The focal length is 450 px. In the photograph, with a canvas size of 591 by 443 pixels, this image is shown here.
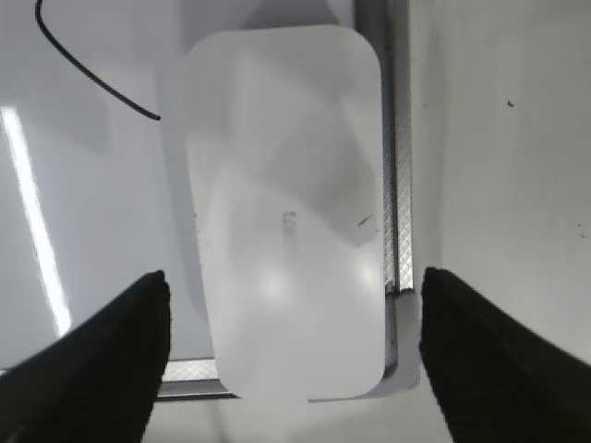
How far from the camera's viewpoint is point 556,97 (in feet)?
0.567

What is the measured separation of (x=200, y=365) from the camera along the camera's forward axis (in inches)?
7.81

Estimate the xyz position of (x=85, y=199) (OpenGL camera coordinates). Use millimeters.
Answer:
(-84, 2, -180)

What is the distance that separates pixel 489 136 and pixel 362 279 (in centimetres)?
7.9

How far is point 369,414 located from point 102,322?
6.54 inches

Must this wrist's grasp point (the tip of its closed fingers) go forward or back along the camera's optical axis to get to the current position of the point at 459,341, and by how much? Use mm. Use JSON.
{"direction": "back", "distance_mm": 27}

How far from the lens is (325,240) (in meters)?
0.145

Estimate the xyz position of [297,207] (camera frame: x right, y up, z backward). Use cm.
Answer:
(0.0, -0.1, -14.2)

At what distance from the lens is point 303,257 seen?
147mm

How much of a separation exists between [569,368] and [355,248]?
7.8 cm

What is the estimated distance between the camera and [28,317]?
0.196 metres

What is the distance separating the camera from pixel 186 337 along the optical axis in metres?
0.196

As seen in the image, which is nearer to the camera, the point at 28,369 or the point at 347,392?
the point at 28,369

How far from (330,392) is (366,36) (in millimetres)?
131

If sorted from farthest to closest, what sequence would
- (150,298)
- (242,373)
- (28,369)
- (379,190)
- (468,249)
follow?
(468,249)
(242,373)
(379,190)
(150,298)
(28,369)

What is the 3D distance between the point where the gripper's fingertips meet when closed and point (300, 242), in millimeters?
28

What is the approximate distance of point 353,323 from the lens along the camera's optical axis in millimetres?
156

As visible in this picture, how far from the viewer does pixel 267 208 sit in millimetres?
142

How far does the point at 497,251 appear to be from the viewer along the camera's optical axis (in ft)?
0.630

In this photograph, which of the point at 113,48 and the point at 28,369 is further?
the point at 113,48

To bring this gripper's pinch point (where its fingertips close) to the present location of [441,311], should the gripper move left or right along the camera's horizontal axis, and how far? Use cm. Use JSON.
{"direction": "right", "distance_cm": 3.4}

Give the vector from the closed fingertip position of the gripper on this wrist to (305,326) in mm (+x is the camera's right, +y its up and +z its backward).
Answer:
(4, -17, -35)

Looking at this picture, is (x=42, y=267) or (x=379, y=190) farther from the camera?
(x=42, y=267)

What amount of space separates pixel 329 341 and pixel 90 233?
4.11 inches

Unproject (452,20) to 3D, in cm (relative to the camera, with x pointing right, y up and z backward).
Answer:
(5.6, 6.7, -16.6)

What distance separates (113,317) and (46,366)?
0.056ft

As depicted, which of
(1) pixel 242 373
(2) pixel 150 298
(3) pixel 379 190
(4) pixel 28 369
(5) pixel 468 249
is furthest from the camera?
(5) pixel 468 249
